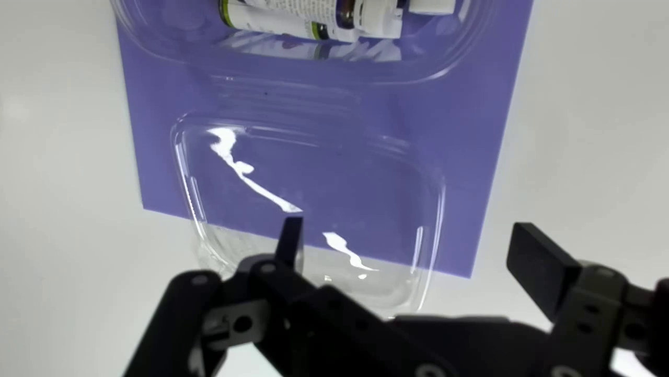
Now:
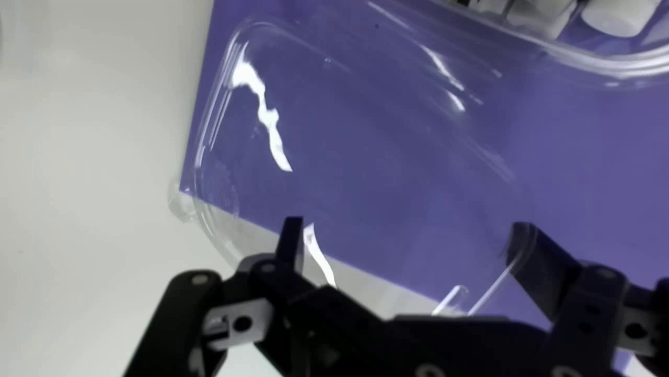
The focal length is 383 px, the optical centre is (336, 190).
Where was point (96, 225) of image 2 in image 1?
[92, 246]
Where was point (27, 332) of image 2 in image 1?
[69, 336]
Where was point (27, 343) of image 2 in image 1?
[72, 344]
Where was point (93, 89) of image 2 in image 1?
[50, 141]
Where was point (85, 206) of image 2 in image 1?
[78, 233]
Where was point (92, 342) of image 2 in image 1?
[121, 332]
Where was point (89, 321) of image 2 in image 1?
[112, 317]
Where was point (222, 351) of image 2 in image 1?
on the gripper
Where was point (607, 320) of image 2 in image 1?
on the gripper
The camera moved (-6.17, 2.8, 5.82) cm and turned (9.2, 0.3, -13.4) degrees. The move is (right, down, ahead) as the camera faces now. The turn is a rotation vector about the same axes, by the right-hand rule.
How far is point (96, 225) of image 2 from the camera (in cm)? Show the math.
Match in image 1: (92, 246)
Lens distortion: small
Corrected for the turn = (92, 246) rotated by (-9.2, -0.3, 13.4) degrees = (69, 249)
Parallax in x = 69 - 96 = -27 px
Pixels from centre = 69 - 336 = -267 px
Depth = (focal length * move right - pixels from centre * move ahead) / parallax = (383 * (-6.17) - (-267) * 5.82) / (-27) = (-2363.11 - (-1553.94)) / (-27) = -809.17 / (-27) = 30.0 cm
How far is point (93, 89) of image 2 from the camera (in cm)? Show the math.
Match in image 1: (50, 141)
Lens distortion: small
Corrected for the turn = (50, 141) rotated by (-9.2, -0.3, 13.4) degrees = (65, 138)
Parallax in y = 138 - 89 = 49 px
Pixels from centre = 138 - 190 = -52 px
Depth = (focal length * move down - pixels from centre * move ahead) / parallax = (383 * 2.8 - (-52) * 5.82) / 49 = (1072.4 - (-302.64)) / 49 = 1375.04 / 49 = 28.1 cm
